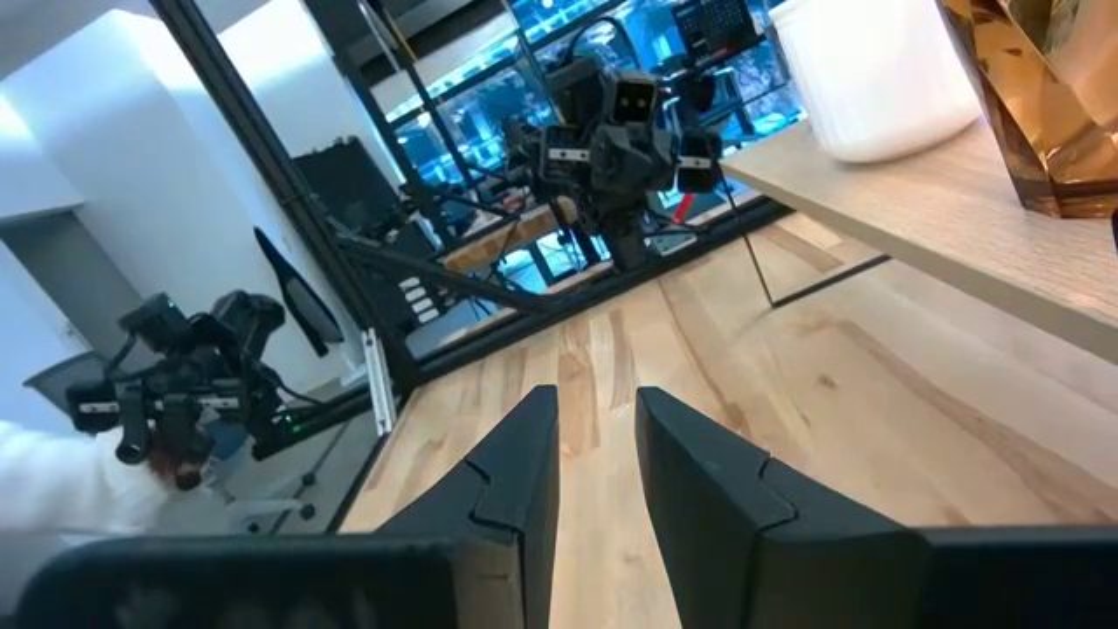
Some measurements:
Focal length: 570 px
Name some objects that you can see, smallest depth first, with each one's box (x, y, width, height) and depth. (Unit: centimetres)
- amber glass vase: [938, 0, 180, 217], 16.7 cm
- wooden shelf: [723, 122, 395, 240], 20.8 cm
- white cup: [770, 0, 212, 162], 25.9 cm
- office chair: [253, 227, 91, 129], 424.9 cm

